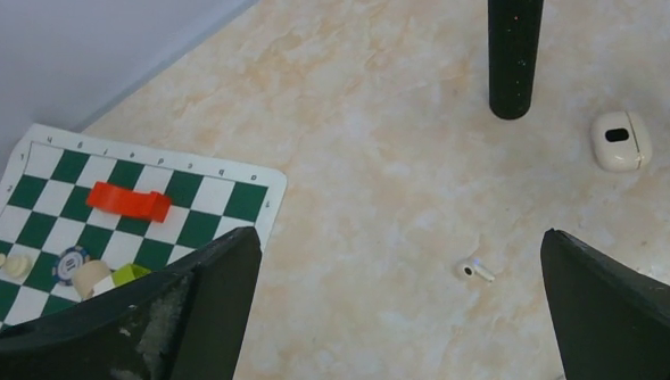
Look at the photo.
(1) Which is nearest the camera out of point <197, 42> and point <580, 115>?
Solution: point <580, 115>
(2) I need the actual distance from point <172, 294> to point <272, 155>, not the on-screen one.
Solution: 41.0 centimetres
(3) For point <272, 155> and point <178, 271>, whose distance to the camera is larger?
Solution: point <272, 155>
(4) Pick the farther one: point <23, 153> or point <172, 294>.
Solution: point <23, 153>
